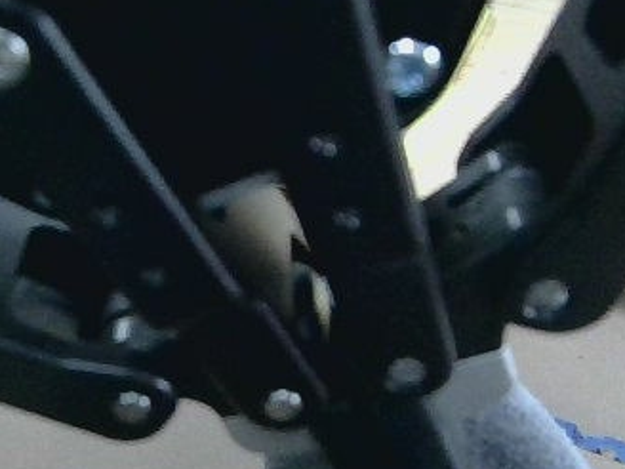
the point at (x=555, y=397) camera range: 37.7 cm.
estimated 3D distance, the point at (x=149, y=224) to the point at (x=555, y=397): 31.1 cm.
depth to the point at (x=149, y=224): 9.9 cm.
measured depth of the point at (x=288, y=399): 12.3 cm.
